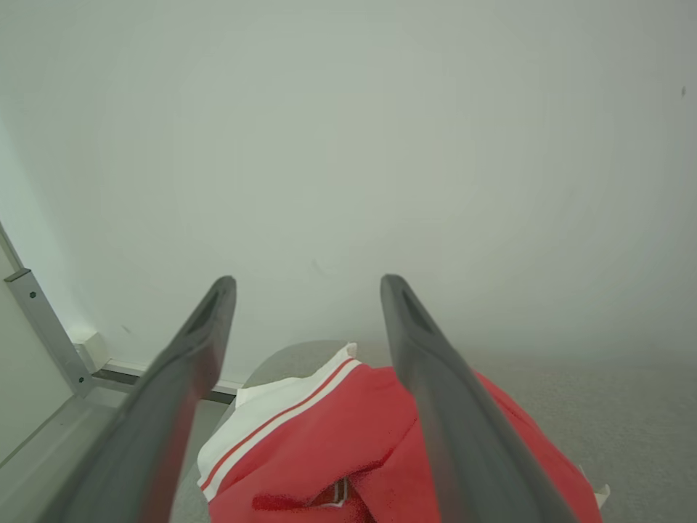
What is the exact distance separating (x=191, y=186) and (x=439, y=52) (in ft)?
1.29

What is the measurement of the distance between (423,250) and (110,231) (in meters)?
0.57

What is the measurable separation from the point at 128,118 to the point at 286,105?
0.27 meters

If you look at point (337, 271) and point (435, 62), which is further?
point (337, 271)

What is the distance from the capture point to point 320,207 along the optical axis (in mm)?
515

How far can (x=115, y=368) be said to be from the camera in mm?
762

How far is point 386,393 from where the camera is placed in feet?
0.74

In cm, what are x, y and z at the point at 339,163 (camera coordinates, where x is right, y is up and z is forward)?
(-1.3, 13.2, 48.3)

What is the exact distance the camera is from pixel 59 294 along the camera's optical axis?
27.45 inches

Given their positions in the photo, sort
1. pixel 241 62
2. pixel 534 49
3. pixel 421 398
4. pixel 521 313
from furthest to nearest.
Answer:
pixel 521 313 → pixel 241 62 → pixel 534 49 → pixel 421 398

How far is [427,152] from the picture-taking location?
17.98 inches

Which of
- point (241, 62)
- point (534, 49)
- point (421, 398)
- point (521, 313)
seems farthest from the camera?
point (521, 313)

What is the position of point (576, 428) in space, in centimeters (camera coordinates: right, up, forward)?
(18.9, -14.0, 30.2)

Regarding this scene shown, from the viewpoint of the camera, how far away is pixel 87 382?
70.4 centimetres

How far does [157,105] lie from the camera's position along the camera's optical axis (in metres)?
0.50

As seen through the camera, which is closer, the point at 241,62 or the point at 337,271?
the point at 241,62

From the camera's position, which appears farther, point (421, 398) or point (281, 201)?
point (281, 201)

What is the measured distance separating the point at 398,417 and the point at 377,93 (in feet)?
1.23

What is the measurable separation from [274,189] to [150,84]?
0.784 ft

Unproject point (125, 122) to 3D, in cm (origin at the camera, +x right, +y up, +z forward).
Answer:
(-35.2, 22.3, 51.9)

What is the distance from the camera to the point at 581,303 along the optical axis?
1.635ft

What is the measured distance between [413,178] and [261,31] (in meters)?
0.27

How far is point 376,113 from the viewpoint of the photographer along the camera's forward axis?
449mm
